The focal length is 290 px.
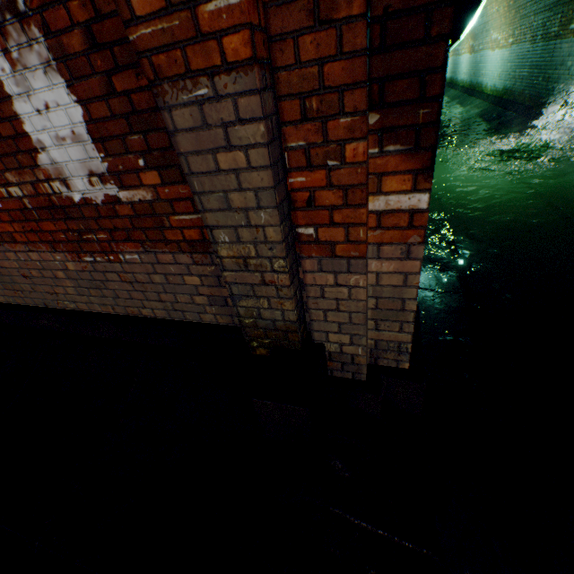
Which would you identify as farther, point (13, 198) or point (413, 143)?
point (13, 198)

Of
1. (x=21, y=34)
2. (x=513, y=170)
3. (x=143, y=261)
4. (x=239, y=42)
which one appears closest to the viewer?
(x=239, y=42)

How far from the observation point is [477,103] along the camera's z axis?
13.5 metres

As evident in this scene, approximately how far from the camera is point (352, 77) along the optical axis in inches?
42.1

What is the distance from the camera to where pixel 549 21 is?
8.03 metres

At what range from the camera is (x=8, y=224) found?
2.36 m

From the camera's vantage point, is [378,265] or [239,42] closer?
[239,42]

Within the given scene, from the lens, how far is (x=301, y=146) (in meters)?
1.26

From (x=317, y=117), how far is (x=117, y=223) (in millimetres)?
1559

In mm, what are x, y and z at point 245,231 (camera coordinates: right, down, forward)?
(-218, -288, 1499)

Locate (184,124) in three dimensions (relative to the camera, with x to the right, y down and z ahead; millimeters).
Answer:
(-446, -707, 1246)

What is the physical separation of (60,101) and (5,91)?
378mm

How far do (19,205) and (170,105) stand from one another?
1831 mm

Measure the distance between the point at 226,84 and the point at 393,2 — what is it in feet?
2.19

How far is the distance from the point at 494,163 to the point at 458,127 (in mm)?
5624

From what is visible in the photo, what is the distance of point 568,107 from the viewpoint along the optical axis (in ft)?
23.2

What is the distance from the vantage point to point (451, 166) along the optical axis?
25.1 ft

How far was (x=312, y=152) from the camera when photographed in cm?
126

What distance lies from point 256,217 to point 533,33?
13293 mm

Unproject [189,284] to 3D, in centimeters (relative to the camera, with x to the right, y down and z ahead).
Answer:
(-73, -2, 215)

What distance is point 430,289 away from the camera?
3430 millimetres

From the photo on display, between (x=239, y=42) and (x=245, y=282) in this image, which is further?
(x=245, y=282)

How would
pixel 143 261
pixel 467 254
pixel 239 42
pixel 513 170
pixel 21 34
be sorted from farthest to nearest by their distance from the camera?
pixel 513 170, pixel 467 254, pixel 143 261, pixel 21 34, pixel 239 42
